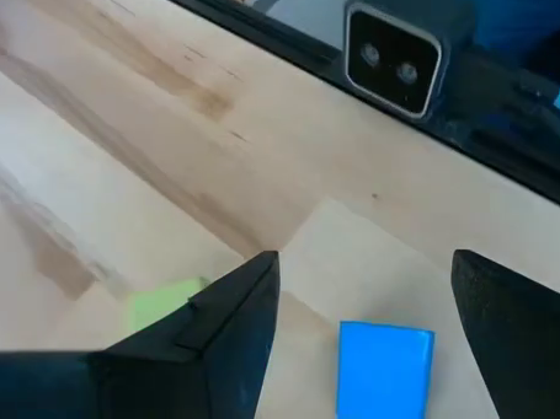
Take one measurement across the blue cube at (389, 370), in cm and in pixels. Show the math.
Physical span ≈ 2.9 cm
Edges: (337, 369), (431, 372)
Apparent span = √((431 − 337)² + (372 − 369)²) = 94 px
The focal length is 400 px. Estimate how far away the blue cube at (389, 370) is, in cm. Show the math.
Distance = focal length × physical span ÷ apparent span = 400 × 2.9 ÷ 94 = 12.3 cm
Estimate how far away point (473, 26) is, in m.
0.152
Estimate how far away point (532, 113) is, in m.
0.153
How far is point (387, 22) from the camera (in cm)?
15.1
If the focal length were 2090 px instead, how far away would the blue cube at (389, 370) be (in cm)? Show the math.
Distance = focal length × physical span ÷ apparent span = 2090 × 2.9 ÷ 94 = 64.5 cm
